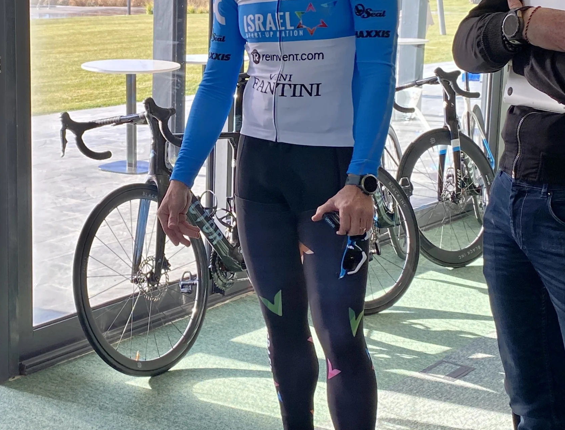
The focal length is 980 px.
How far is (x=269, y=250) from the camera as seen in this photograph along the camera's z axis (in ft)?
7.51

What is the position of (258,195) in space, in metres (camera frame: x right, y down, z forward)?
(-0.06, -0.05, 2.28)

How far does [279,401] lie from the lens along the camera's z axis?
8.39 feet

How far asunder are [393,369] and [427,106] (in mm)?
1832

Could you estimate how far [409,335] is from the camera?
396cm

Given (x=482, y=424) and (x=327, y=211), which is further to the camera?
(x=482, y=424)

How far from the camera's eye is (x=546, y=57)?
5.69 ft

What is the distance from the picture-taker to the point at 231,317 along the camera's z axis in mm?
4022

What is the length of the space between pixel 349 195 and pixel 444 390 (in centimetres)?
152

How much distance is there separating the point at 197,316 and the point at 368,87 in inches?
63.2

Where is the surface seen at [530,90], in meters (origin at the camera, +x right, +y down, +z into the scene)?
(0.44, -0.22, 1.78)

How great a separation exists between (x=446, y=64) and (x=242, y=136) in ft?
11.9

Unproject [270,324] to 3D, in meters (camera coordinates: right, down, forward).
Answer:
(-0.03, 0.26, 2.38)

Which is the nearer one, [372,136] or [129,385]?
[372,136]

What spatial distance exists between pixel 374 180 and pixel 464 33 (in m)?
0.36

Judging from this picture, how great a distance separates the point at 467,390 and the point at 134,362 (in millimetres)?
1125

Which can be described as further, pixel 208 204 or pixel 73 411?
pixel 208 204

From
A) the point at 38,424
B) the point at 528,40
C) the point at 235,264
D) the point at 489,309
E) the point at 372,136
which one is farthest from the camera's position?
the point at 489,309

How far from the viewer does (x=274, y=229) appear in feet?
7.47

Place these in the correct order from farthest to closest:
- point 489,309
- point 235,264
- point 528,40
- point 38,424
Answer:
point 489,309 → point 235,264 → point 38,424 → point 528,40

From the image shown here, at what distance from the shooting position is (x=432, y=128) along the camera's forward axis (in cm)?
487

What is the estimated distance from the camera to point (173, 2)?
3857 mm

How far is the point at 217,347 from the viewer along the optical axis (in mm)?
3678
